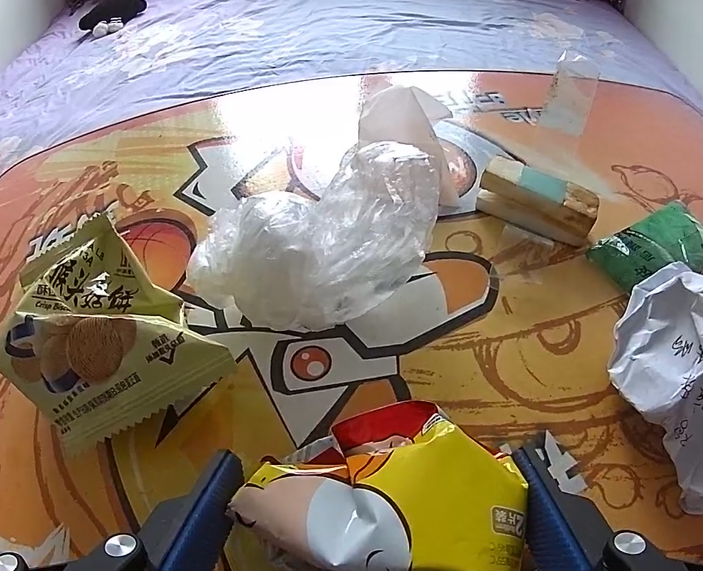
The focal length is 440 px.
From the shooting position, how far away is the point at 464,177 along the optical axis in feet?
0.642

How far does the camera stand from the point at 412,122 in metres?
0.178

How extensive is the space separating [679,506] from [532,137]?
0.637 ft

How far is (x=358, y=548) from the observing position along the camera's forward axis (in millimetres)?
77

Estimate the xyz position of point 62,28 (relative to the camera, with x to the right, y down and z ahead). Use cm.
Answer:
(-105.5, -98.1, 114.8)

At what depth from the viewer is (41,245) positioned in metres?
0.186

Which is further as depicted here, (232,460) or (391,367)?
(391,367)

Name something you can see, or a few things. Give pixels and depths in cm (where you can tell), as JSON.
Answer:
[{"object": "yellow-green biscuit bag", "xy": [99, 344], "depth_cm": 10.6}, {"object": "clear plastic bag", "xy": [322, 251]}, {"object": "crumpled yellow snack bag", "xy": [400, 509], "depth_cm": 8.1}, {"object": "crumpled white paper", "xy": [701, 352], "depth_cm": 9.8}, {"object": "clear wrapper", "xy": [572, 94]}]

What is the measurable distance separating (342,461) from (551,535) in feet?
0.167

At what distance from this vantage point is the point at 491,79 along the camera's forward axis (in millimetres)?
267

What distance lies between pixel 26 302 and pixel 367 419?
10.3cm

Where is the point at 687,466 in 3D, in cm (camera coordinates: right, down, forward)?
(10.2, 5.1, 9.6)

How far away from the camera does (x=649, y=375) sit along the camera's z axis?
10.9 cm

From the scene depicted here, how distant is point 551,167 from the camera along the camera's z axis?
202 millimetres

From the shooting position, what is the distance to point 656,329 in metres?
0.114

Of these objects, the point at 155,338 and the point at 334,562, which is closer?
the point at 334,562

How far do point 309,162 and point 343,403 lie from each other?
12.2 centimetres

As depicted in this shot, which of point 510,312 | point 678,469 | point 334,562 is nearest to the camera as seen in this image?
point 334,562
